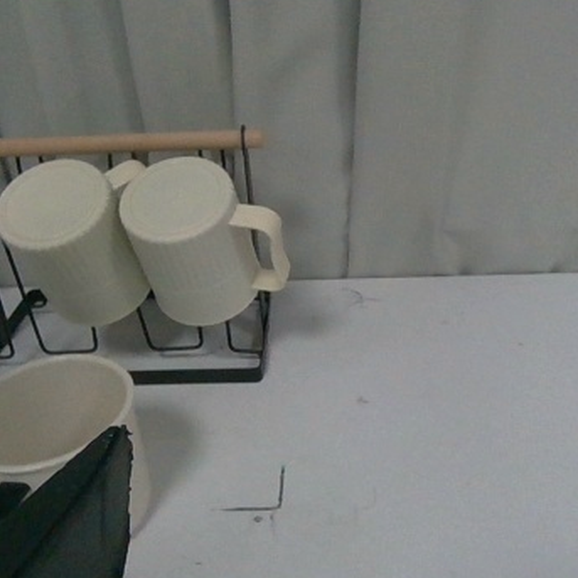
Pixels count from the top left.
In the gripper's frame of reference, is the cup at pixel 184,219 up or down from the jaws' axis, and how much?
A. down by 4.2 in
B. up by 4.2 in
A
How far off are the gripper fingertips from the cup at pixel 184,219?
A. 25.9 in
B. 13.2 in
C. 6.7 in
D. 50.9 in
B
